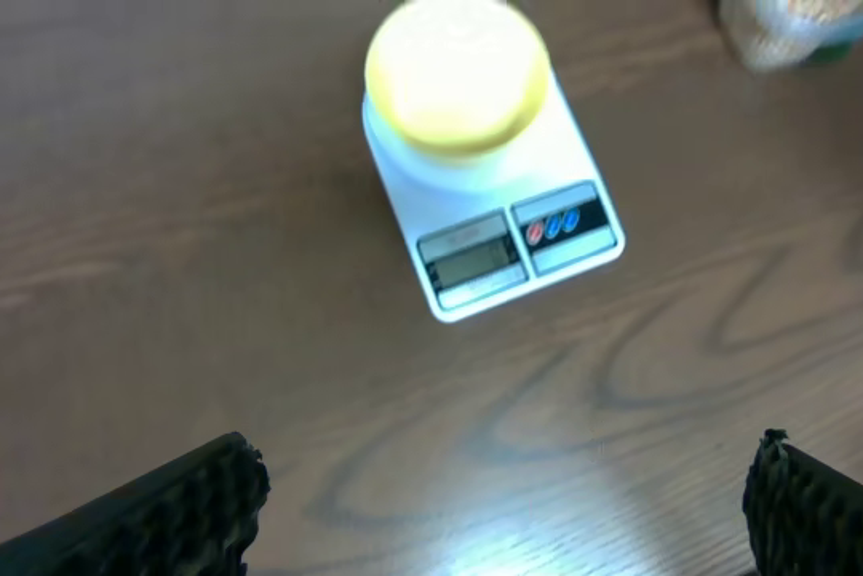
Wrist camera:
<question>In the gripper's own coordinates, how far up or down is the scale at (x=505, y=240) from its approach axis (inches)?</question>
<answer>Move 2.5 inches down.</answer>
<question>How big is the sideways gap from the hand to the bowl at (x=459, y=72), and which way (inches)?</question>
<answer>Close to 1.5 inches to the left.</answer>
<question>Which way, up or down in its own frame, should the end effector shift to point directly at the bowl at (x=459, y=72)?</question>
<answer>Shift up.</answer>
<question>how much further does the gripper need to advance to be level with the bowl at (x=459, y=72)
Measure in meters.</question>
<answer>Close to 0.331 meters.</answer>
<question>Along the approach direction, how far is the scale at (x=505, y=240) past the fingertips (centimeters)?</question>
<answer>The scale at (x=505, y=240): 28.3 centimeters.</answer>
